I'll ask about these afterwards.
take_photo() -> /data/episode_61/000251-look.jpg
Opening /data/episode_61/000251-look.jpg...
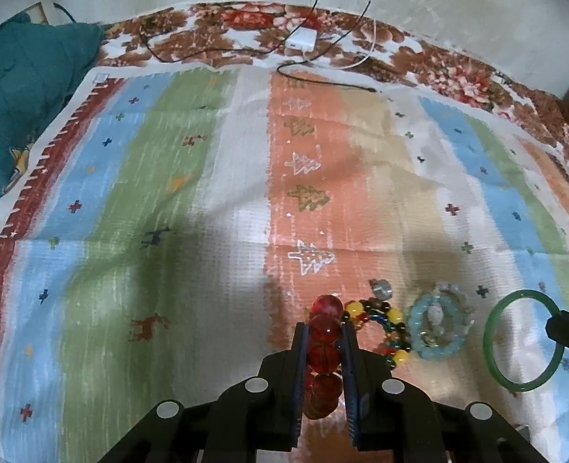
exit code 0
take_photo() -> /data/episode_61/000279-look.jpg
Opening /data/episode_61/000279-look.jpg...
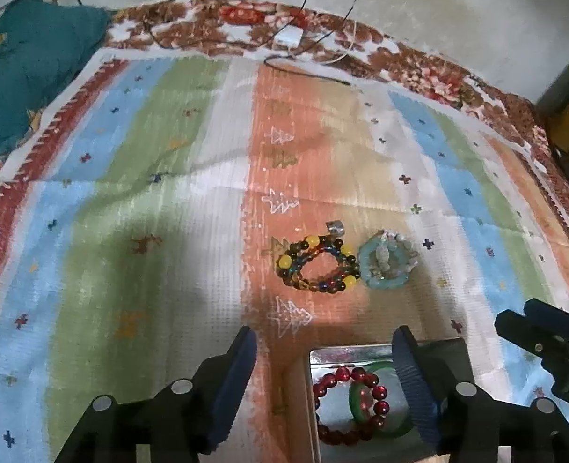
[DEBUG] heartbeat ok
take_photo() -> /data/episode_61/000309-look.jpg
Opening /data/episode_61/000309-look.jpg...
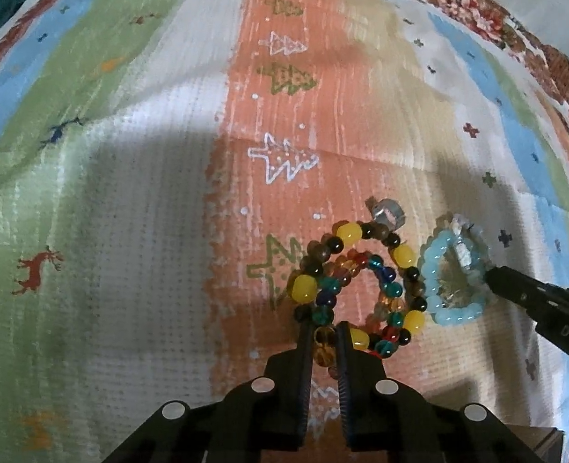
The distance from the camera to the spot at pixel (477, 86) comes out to 11.6 in.
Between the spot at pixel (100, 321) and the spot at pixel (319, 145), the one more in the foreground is the spot at pixel (100, 321).
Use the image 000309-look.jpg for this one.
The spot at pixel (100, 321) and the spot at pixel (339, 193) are 5.8 in apart.
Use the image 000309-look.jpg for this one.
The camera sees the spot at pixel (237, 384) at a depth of 4.5 in.
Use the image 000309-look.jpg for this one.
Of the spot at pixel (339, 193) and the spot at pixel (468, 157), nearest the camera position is the spot at pixel (339, 193).
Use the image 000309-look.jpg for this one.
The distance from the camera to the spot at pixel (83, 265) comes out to 4.6 in.
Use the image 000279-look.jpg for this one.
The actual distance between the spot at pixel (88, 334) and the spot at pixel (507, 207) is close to 27.4 in.
